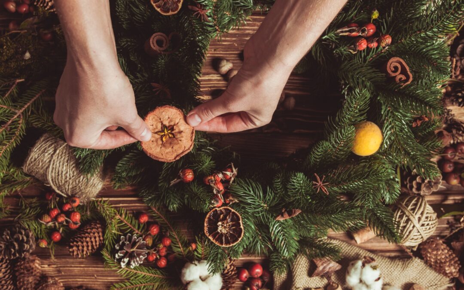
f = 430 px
Q: how far away is the small yellow fruit at column 367, row 138 from the camera in this shot
A: It's 49.0 centimetres away.
Q: Taking 100 centimetres as the threshold, is the pine cone at column 440, row 257 beyond it from the camera? Yes or no?
A: No
Q: If you stretched a string from the natural string ball at column 61, row 169 straight to the pine cone at column 440, row 257, how long would it be?
A: Around 51.7 centimetres.
Q: Tell me how far it is between the small yellow fruit at column 367, row 138 and pixel column 331, row 67.
A: It comes to 10.3 centimetres.
Q: Please report the distance between the lens and the natural string ball at column 61, row 169.
A: Approximately 53.0 centimetres.
Q: What's the depth to pixel column 331, row 67?
A: Around 53.3 centimetres.
Q: Find the real distance, not the image one, between pixel column 4, row 90 and pixel column 214, row 69.
A: approx 26.2 centimetres
Q: Is pixel column 214, row 69 further away from the camera than pixel column 191, row 63? Yes or no?
A: Yes
